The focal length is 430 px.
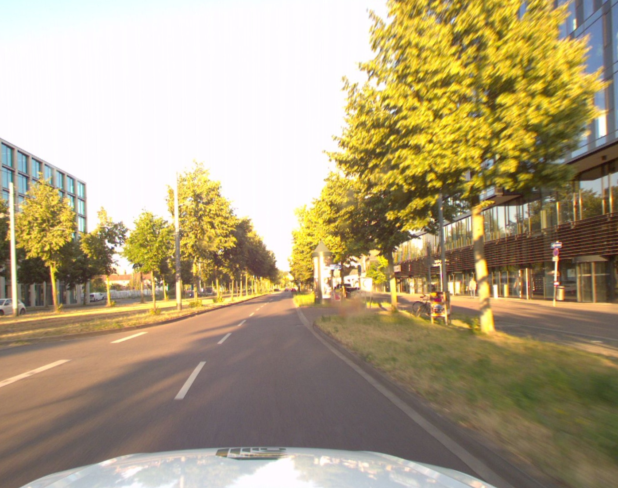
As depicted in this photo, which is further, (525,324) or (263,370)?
(525,324)

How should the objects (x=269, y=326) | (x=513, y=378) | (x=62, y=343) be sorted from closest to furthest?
(x=513, y=378), (x=62, y=343), (x=269, y=326)

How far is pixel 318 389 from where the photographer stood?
248 inches

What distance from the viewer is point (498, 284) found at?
39.6 meters

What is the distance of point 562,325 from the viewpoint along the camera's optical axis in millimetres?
16492

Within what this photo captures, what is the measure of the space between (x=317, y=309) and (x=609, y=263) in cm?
1689

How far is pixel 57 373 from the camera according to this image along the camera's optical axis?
7.12 m

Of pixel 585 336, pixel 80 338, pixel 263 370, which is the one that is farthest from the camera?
pixel 585 336

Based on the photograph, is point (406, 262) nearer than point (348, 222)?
No

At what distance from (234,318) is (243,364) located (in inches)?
544

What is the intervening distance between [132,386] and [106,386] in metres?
0.42

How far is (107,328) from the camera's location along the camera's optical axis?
555 inches

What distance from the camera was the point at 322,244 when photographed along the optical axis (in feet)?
121

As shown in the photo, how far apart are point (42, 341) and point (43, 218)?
23026 millimetres

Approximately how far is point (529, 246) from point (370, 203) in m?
19.8

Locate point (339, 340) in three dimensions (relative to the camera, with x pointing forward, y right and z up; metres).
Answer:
(11.02, 0.71, -2.46)

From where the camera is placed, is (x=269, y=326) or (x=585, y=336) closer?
(x=585, y=336)

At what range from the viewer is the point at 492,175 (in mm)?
10271

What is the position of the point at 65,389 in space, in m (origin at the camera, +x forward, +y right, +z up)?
(5.93, -3.74, -2.18)

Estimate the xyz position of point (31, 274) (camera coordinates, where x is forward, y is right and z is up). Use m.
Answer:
(49.36, -35.05, -3.66)

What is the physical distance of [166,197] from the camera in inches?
1037

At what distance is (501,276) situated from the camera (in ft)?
130

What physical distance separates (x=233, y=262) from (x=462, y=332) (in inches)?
1546
